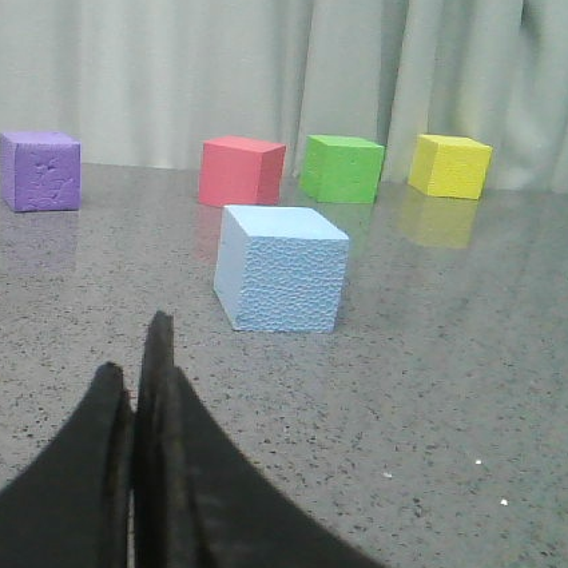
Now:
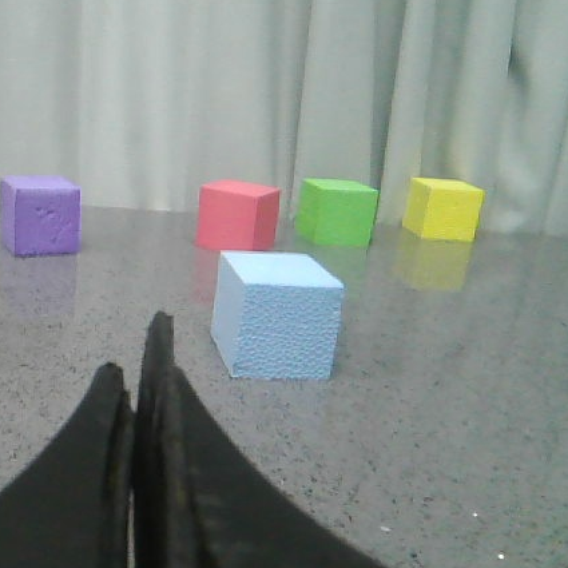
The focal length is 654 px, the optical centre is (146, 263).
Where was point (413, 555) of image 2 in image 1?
[416, 500]
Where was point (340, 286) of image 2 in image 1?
[345, 238]
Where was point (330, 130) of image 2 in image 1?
[336, 85]
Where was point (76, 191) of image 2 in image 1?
[77, 146]
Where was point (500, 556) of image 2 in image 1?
[503, 502]
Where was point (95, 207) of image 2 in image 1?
[96, 164]
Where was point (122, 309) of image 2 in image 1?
[124, 264]
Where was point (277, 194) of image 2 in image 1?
[281, 150]
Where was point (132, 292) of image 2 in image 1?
[134, 247]
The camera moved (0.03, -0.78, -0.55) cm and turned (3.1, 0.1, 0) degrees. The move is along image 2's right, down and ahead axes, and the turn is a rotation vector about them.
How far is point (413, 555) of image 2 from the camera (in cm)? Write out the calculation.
Match in image 1: (416, 500)
Lens distortion: small
With the camera's turn undone = (416, 500) rotated by (-3.1, -0.1, 0) degrees = (420, 541)
Parallax in y = 541 - 555 = -14 px
Pixels from centre = 541 - 263 = 278 px
Depth = (focal length * move down - pixels from centre * move ahead) / parallax = (654 * (-0.78) - 278 * (-0.55)) / (-14) = (-510.12 - (-152.9)) / (-14) = -357.22 / (-14) = 25.5 cm
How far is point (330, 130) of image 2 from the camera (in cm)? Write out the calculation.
Match in image 1: (336, 85)
Lens distortion: small
With the camera's turn undone = (336, 85) rotated by (-3.1, -0.1, 0) degrees = (332, 123)
Parallax in y = 123 - 130 = -7 px, too small to triangulate
Estimated depth ~ 76.6 cm
